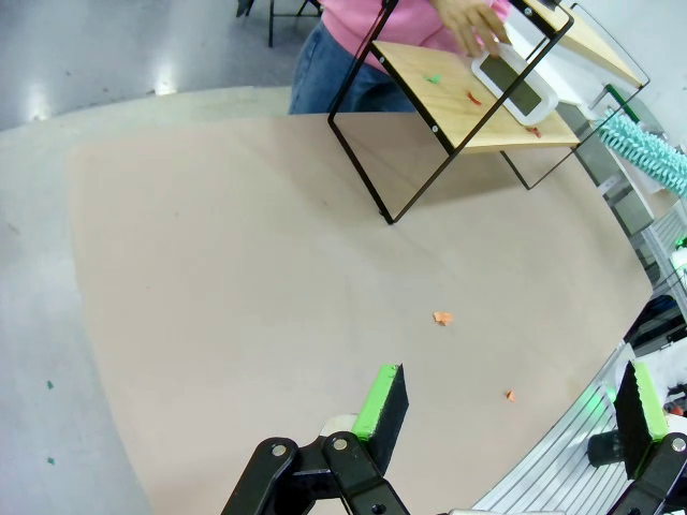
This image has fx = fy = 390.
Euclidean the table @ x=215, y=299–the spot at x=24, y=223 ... 1.181 metres.
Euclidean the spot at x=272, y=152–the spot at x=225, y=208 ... 0.147 metres.
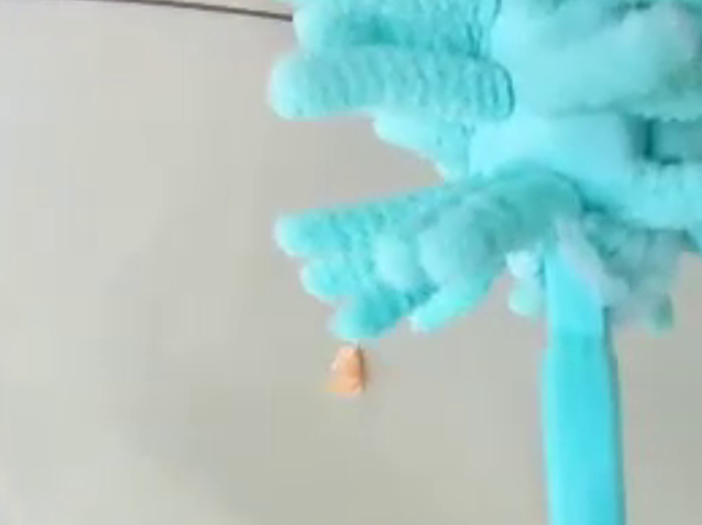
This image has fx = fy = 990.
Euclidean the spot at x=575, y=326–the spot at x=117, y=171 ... 0.446 metres.
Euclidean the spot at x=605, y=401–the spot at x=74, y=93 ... 0.492 metres.
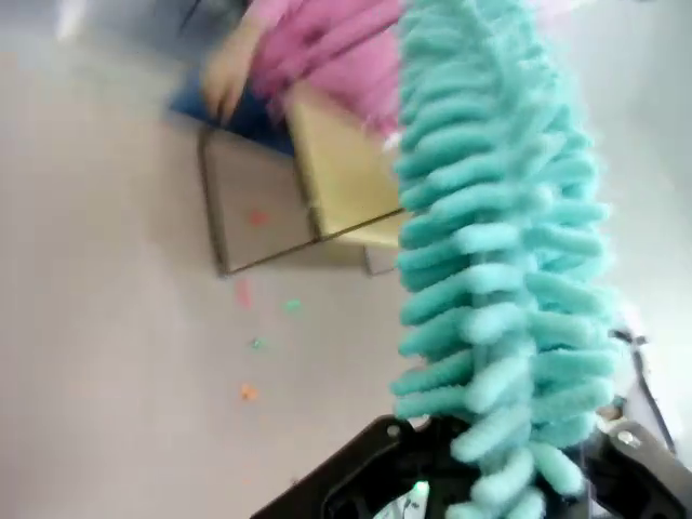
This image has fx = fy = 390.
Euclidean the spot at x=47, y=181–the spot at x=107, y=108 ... 0.160 metres.
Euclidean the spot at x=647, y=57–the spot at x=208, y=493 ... 2.823 metres.
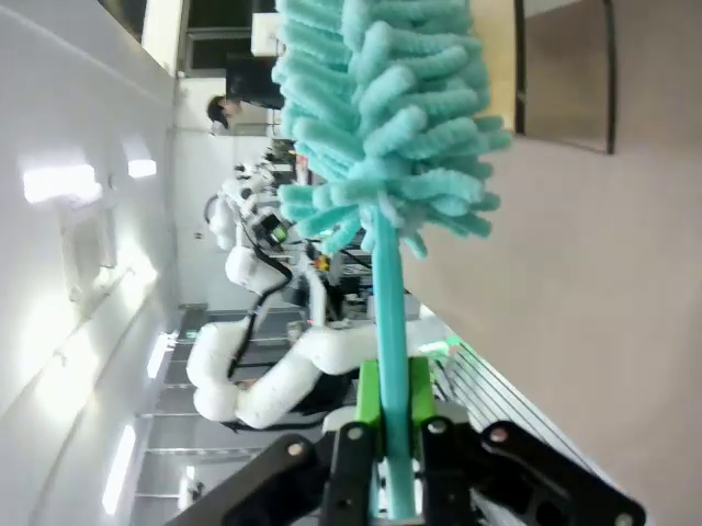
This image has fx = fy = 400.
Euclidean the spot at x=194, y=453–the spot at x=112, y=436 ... 0.875 metres.
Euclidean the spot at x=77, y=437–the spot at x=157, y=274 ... 2.940 metres.
